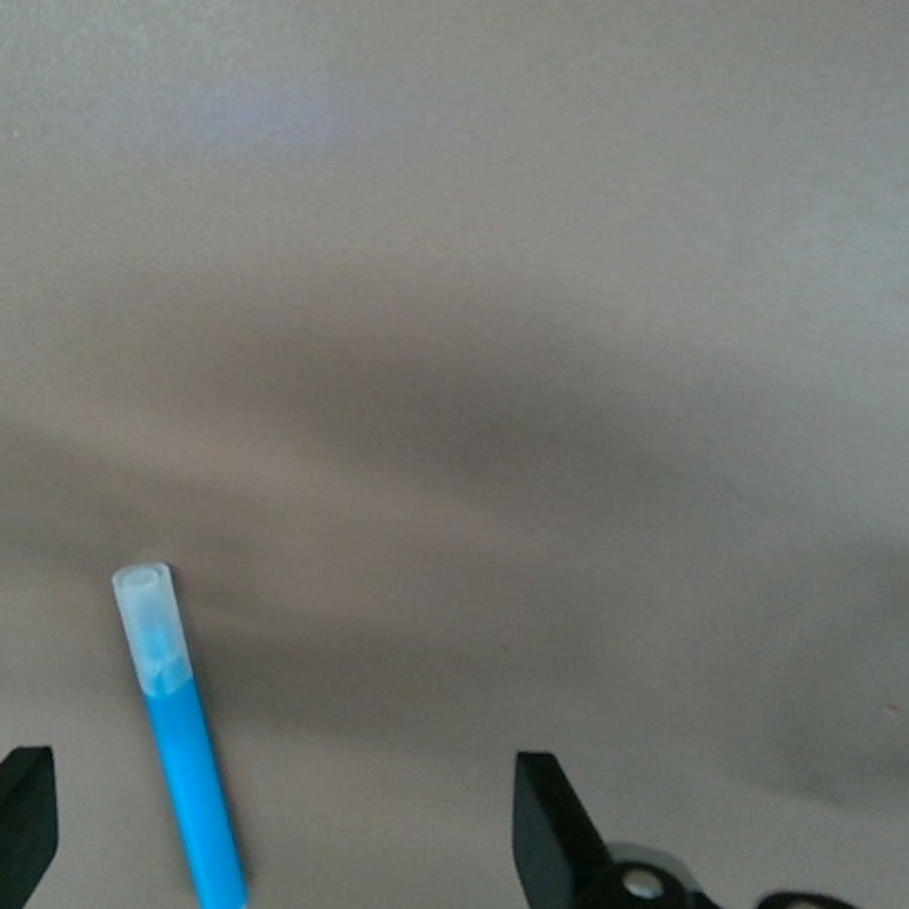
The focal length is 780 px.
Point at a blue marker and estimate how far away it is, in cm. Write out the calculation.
Position in the image: (188, 766)
Opposite edges: (160, 754), (209, 741)
Size in pixels = √((209 − 160)² + (754 − 741)²) = 51 px
Physical size ≈ 1.5 cm
Depth = focal length × physical size ÷ size in pixels = 780 × 1.5 ÷ 51 = 22.9 cm
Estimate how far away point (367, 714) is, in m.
0.24
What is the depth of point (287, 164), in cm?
17.9
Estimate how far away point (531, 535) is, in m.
0.22
